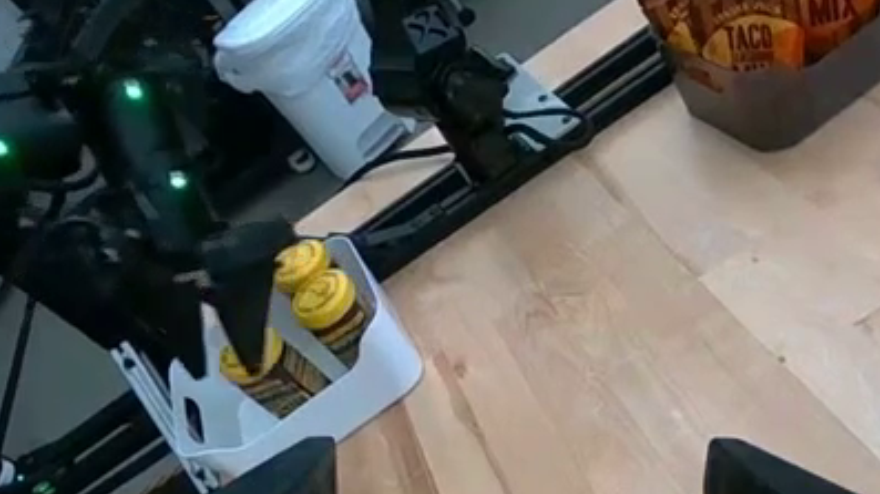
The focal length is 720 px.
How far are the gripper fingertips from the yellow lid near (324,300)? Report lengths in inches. Looks like 17.3 in.
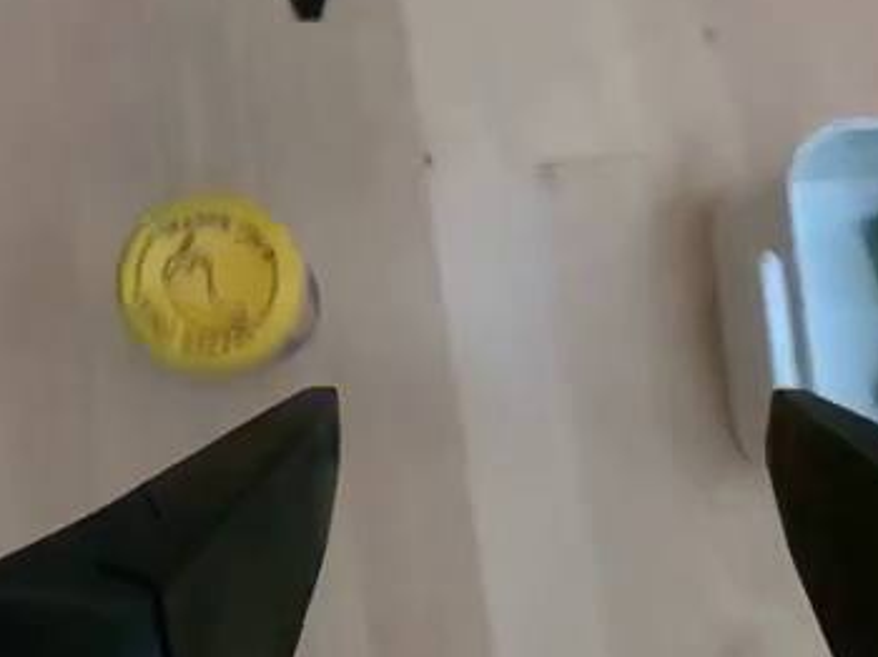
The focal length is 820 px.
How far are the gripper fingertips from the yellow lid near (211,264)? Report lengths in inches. Looks like 5.3 in.
